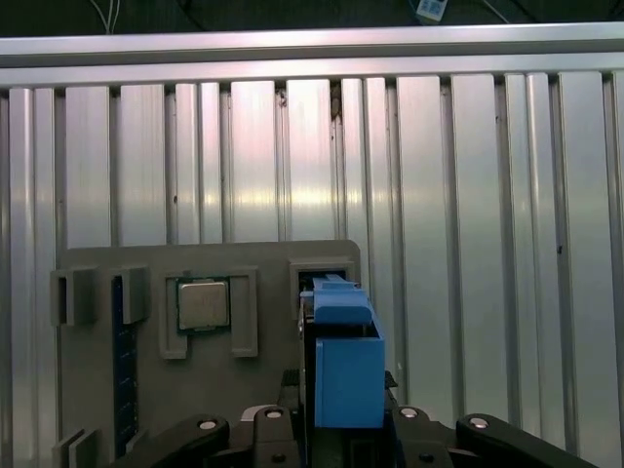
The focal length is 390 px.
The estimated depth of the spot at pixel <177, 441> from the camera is 98 mm.
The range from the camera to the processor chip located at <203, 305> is 255 mm.
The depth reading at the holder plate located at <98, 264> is 264 mm.
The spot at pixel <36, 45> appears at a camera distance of 278 mm.
